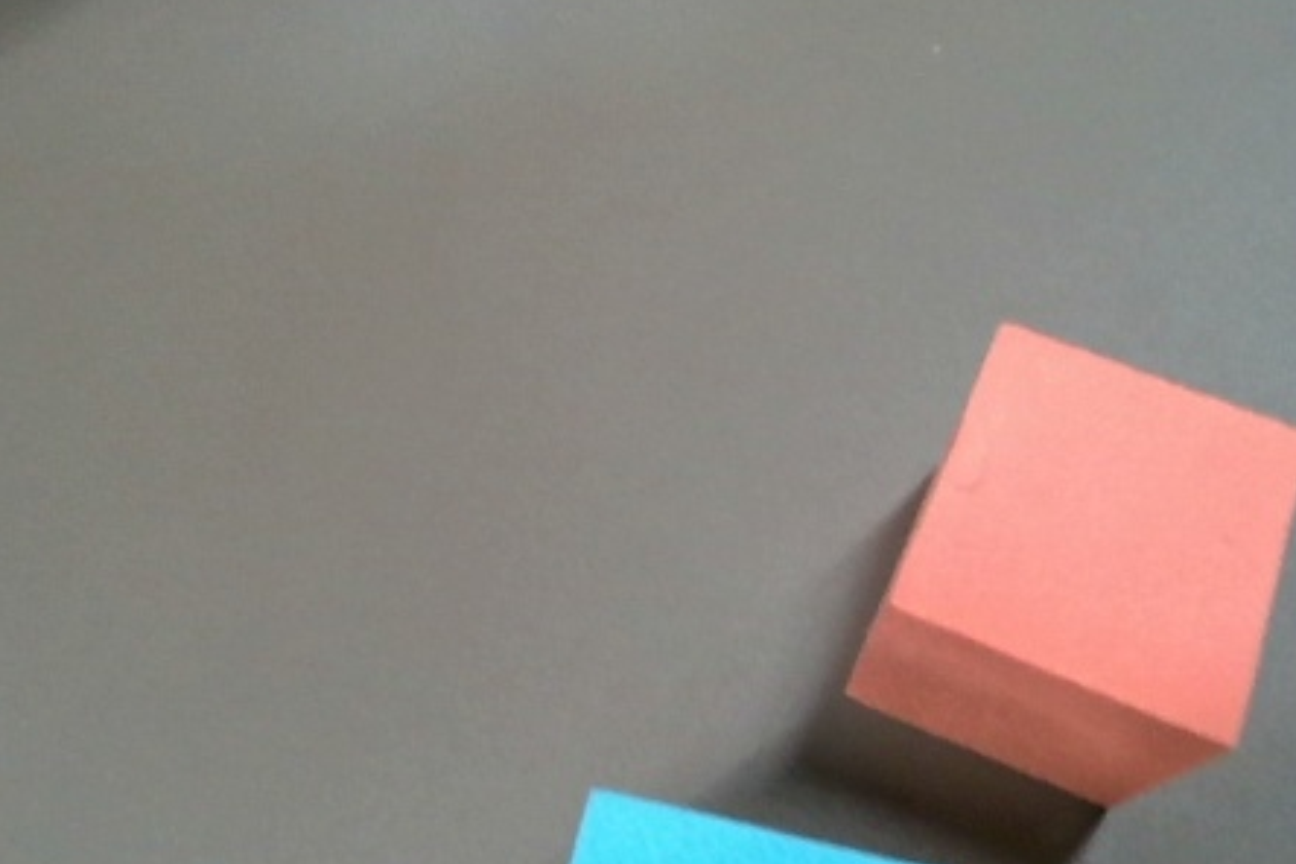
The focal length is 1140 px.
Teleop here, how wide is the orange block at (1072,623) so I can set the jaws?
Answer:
6.0 centimeters.
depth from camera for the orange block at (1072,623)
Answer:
18.7 centimeters.
